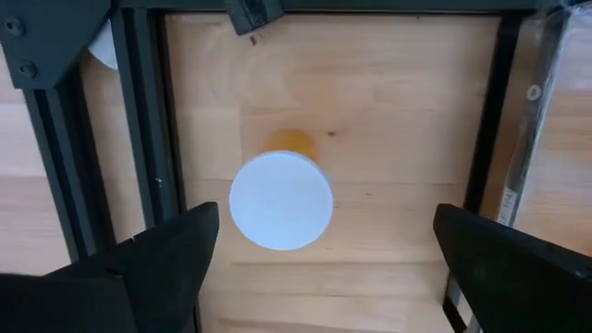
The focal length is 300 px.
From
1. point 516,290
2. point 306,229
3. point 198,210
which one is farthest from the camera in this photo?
point 306,229

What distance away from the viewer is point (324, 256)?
0.216m

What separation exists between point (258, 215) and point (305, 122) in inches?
2.99

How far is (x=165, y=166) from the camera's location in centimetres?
17.6

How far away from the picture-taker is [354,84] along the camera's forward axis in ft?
0.579

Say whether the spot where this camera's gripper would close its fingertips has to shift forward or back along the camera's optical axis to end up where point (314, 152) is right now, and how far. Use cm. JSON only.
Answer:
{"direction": "forward", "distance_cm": 8.1}

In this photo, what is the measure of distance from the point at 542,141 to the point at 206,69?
0.692 ft

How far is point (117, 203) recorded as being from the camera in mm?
204

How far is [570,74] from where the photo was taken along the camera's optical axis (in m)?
0.173

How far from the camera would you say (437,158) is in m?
0.190

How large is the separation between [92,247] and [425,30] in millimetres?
247

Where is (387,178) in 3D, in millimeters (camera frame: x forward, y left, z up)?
(195, -58, -6)

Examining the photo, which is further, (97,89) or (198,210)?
(97,89)

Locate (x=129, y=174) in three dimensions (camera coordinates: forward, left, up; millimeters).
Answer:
(198, 112, -3)

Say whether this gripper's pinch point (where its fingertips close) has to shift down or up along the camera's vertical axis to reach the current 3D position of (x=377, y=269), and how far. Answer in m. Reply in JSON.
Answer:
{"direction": "down", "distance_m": 0.054}

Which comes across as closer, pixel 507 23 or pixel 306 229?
pixel 306 229

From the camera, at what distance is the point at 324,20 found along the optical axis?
6.52 inches

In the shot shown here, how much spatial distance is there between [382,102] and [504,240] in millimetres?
120

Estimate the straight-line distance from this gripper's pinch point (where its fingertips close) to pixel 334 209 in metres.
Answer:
0.096

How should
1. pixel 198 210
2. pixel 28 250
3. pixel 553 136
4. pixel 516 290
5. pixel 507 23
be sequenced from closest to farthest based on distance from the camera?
pixel 516 290 < pixel 198 210 < pixel 507 23 < pixel 553 136 < pixel 28 250

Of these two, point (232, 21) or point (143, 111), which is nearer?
point (232, 21)

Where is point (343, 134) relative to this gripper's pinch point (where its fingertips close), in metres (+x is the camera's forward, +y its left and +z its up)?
(0.077, -0.018, 0.041)

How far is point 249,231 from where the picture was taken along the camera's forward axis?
133 mm

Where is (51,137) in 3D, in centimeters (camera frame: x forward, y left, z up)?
(17.4, 14.5, 1.9)

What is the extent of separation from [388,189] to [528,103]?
8.8 centimetres

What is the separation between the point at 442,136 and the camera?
0.185 m

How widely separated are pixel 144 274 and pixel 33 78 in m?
0.157
